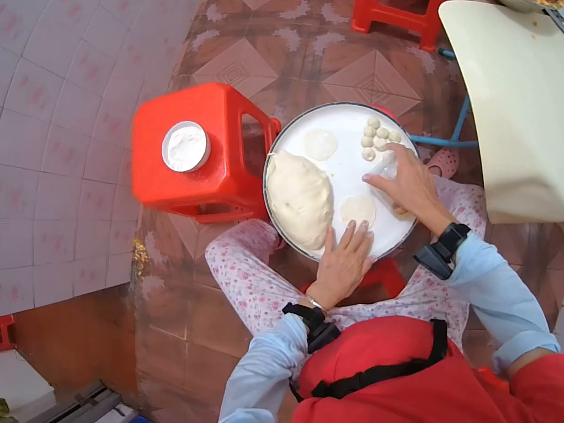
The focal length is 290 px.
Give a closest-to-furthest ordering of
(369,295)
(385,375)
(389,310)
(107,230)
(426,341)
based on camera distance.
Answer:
(385,375) < (426,341) < (389,310) < (107,230) < (369,295)

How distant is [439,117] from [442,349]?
973 millimetres

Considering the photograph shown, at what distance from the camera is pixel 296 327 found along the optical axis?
0.424 metres

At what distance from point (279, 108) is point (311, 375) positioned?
97.1cm

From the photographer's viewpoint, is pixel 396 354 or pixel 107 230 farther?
pixel 107 230

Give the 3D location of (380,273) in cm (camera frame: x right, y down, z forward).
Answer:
(32.4, 20.8, 88.3)

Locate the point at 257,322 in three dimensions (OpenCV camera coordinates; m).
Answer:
(-0.051, 0.228, 0.550)

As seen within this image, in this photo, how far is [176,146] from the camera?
594 millimetres

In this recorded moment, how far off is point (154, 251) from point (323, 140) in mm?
969

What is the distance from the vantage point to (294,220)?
543 millimetres

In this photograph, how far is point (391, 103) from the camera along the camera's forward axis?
1.035 m

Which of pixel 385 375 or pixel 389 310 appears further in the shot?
pixel 389 310

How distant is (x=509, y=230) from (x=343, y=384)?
1.114m

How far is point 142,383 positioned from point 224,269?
1.217 m

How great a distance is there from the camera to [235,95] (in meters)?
0.696

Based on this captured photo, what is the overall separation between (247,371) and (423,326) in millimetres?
301

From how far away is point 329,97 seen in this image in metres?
1.076

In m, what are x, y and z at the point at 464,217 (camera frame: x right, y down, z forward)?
(0.391, 0.015, 0.519)

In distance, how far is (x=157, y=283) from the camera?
1.193m

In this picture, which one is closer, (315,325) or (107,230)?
(315,325)

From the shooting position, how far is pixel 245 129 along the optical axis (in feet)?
3.737

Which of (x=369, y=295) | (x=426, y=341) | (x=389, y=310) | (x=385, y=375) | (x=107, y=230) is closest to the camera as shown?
(x=385, y=375)

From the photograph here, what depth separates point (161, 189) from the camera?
64.4cm
